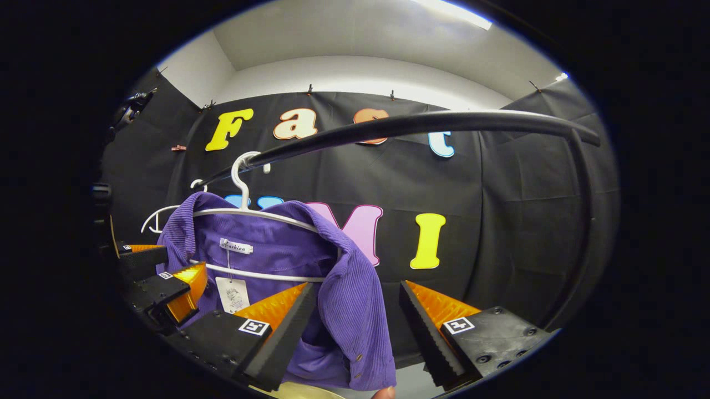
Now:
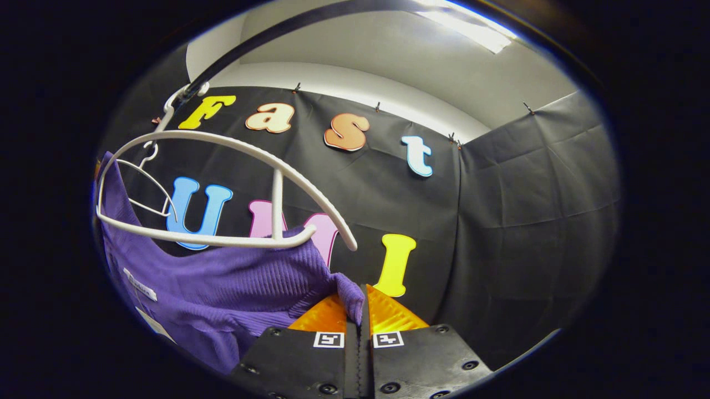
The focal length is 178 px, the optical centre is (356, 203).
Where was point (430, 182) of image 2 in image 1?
[453, 161]
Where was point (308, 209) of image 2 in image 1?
[350, 203]
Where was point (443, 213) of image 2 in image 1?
[468, 188]
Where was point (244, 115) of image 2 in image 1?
[269, 126]
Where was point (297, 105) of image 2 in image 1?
[316, 108]
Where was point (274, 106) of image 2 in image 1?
[295, 113]
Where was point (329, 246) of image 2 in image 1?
[373, 232]
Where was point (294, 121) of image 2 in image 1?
[319, 124]
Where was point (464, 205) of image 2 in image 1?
[487, 179]
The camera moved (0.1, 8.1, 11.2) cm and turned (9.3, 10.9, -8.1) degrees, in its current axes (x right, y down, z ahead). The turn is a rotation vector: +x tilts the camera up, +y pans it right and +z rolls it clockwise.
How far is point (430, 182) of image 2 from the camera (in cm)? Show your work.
Same point in image 1: (453, 161)
Lens distortion: too large to triangulate
Depth ≈ 84.6 cm
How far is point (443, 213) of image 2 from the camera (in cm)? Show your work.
Same point in image 1: (468, 188)
Lens distortion: too large to triangulate
Depth ≈ 82.1 cm
